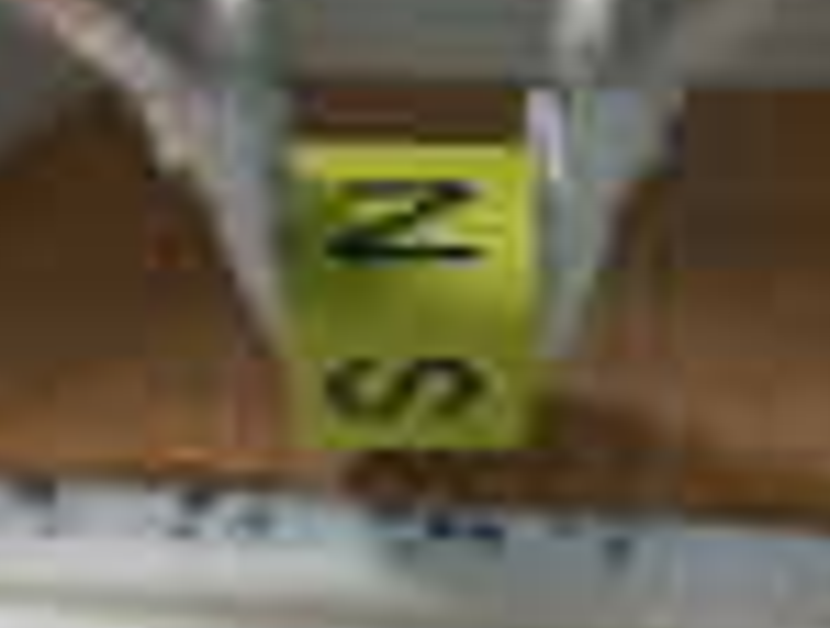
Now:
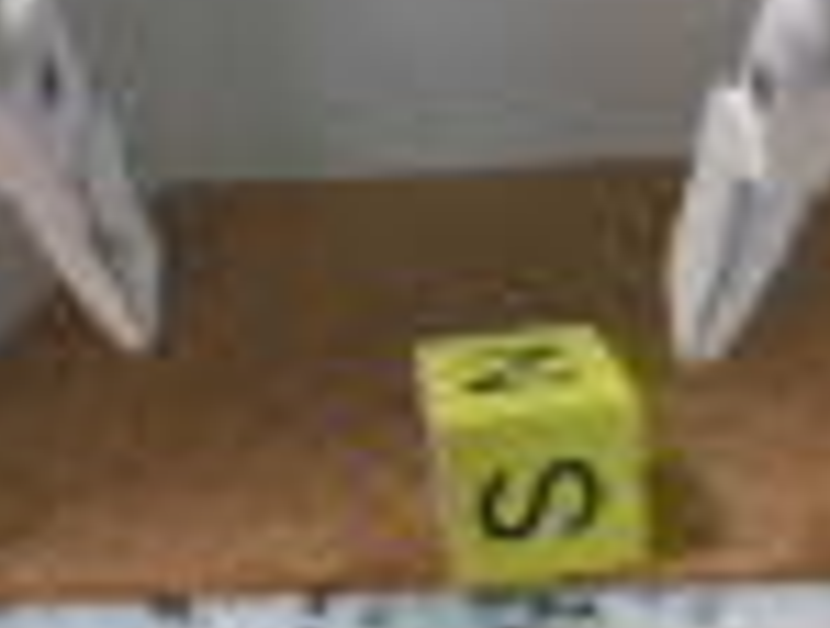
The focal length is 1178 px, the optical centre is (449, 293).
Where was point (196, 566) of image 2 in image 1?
[69, 446]
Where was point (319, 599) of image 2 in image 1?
[200, 495]
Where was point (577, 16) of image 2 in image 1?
out of view
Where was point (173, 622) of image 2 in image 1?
[37, 505]
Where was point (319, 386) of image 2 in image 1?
hidden
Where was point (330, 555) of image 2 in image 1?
[218, 448]
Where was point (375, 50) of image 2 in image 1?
out of view
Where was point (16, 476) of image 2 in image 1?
out of view
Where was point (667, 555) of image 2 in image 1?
[584, 481]
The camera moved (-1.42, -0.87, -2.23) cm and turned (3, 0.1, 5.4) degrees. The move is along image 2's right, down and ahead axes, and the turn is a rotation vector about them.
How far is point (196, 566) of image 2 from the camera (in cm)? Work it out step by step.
Match in image 1: (69, 446)
Lens distortion: small
With the camera's turn undone = (69, 446) rotated by (-3, -0.1, -5.4) degrees = (82, 545)
Shift in x = 82 - 196 = -114 px
Pixels from centre = 82 - 449 = -367 px
Depth = (focal length * move right - pixels from centre * move ahead) / shift = (1178 * (-1.42) - (-367) * (-2.23)) / (-114) = (-1672.76 - 818.41) / (-114) = -2491.17 / (-114) = 21.9 cm
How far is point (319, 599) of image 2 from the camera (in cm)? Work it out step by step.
Match in image 1: (200, 495)
Lens distortion: small
With the camera's turn undone = (200, 495) rotated by (-3, -0.1, -5.4) degrees = (218, 582)
Shift in x = 218 - 319 = -101 px
Pixels from centre = 218 - 449 = -231 px
Depth = (focal length * move right - pixels from centre * move ahead) / shift = (1178 * (-1.42) - (-231) * (-2.23)) / (-101) = (-1672.76 - 515.13) / (-101) = -2187.89 / (-101) = 21.7 cm
